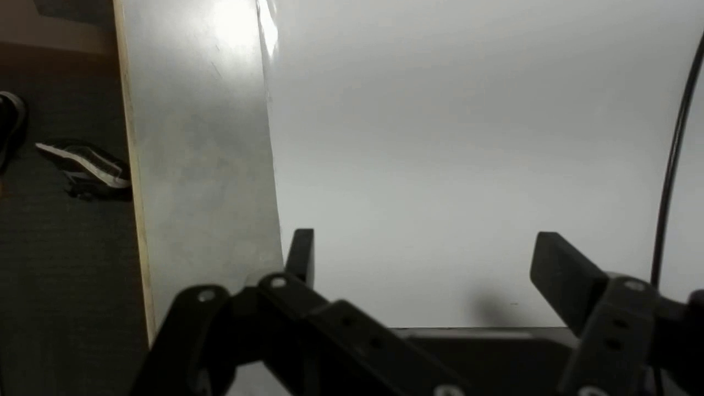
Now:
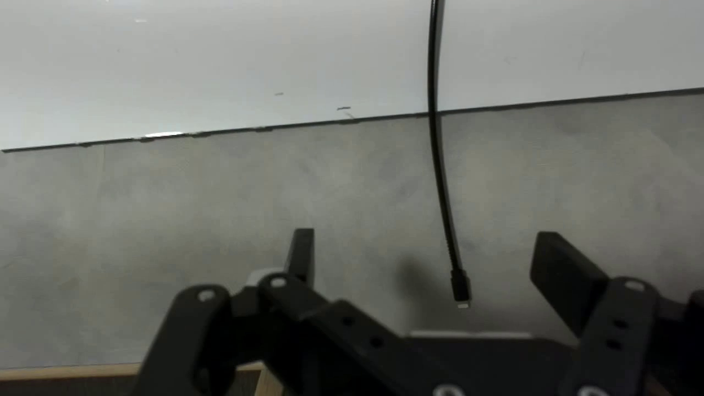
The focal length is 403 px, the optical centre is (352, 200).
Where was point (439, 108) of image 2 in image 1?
hidden
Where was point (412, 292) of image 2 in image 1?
out of view
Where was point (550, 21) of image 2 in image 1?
out of view
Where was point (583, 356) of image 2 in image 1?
on the gripper
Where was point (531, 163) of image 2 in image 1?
out of view
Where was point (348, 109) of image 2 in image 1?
hidden
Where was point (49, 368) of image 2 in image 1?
out of view
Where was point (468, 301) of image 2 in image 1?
out of view
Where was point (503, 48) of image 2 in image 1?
out of view
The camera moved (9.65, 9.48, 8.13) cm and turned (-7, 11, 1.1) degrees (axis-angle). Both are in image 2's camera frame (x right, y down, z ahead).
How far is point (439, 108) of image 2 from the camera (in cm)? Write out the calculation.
Same point in image 1: hidden, so can't triangulate
Depth ≈ 22.3 cm
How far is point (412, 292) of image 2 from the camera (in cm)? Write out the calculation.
Same point in image 1: out of view, so can't triangulate
Depth ≈ 24.8 cm
